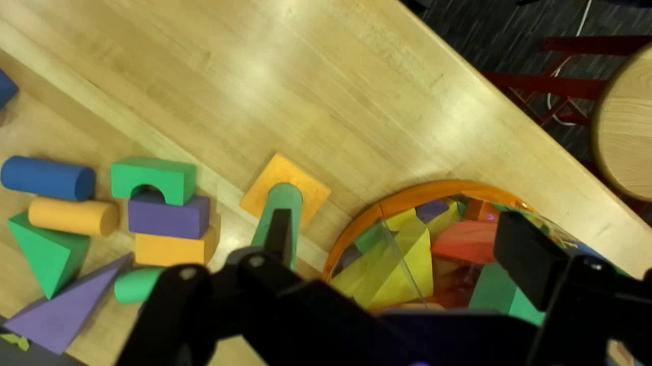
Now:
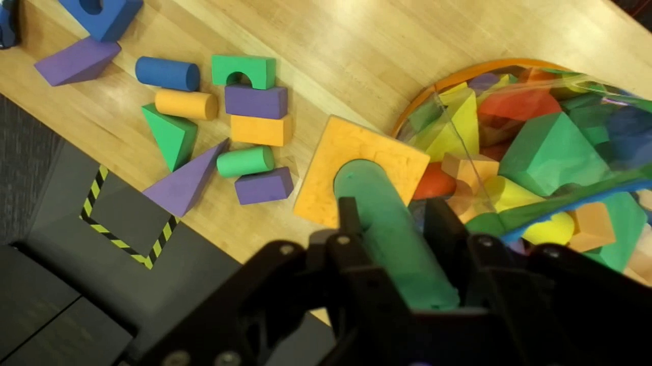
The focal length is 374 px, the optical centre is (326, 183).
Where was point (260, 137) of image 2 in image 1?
[173, 259]
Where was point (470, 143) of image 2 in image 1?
[424, 286]
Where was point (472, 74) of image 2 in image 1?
[421, 200]
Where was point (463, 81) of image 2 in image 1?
[412, 207]
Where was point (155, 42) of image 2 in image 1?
[33, 137]
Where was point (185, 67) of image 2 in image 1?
[74, 173]
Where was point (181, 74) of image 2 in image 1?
[69, 181]
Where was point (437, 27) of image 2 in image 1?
[381, 144]
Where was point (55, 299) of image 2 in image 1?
out of view
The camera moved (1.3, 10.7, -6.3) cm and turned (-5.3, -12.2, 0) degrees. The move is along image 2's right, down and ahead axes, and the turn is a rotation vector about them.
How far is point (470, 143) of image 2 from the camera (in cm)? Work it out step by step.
Same point in image 1: (424, 286)
Lens distortion: small
Corrected for the turn = (424, 286) rotated by (5.3, 12.2, 0) degrees = (512, 256)
Shift in y = 256 - 143 = 113 px
Pixels from centre = 256 - 183 = 73 px
Depth = (focal length * move down - pixels from centre * move ahead) / shift = (374 * 10.7 - 73 * (-6.3)) / 113 = (4001.8 - (-459.9)) / 113 = 4461.7 / 113 = 39.5 cm
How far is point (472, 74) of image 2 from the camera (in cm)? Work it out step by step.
Same point in image 1: (421, 200)
Lens distortion: small
Corrected for the turn = (421, 200) rotated by (5.3, 12.2, 0) degrees = (512, 165)
Shift in y = 165 - 74 = 91 px
Pixels from centre = 165 - 183 = -18 px
Depth = (focal length * move down - pixels from centre * move ahead) / shift = (374 * 10.7 - (-18) * (-6.3)) / 91 = (4001.8 - 113.4) / 91 = 3888.4 / 91 = 42.7 cm
